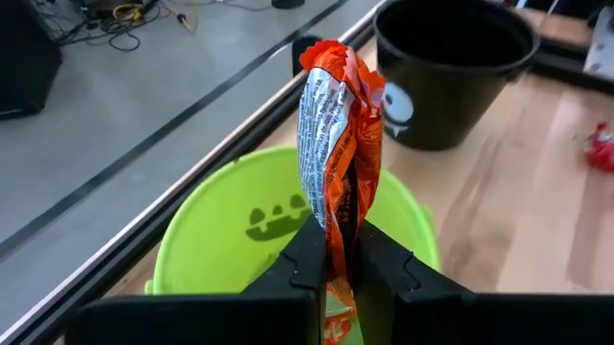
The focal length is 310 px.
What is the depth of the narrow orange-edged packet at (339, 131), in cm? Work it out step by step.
Physical size ≈ 7.1 cm
Endpoints: (333, 291), (343, 45)
Size in the image = √((343 − 333)² + (291 − 45)²) = 246 px
Distance = focal length × physical size ÷ size in the image = 310 × 7.1 ÷ 246 = 8.9 cm
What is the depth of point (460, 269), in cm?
26.7
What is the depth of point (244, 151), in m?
0.352
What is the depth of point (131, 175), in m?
1.430
